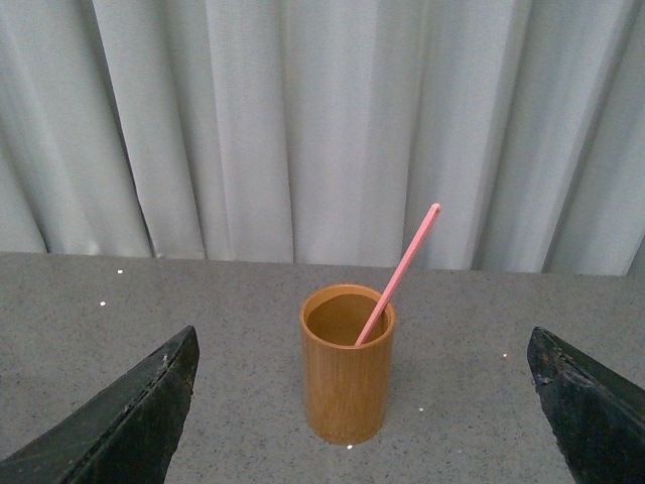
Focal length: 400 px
Report the distance the holder seen at (348, 377) lies ahead of the fingertips along the gripper's heading.
=> 15.5 cm
In this wrist-cam shot, should you move up or down to point straight at the holder seen at (348, 377)?
=> down
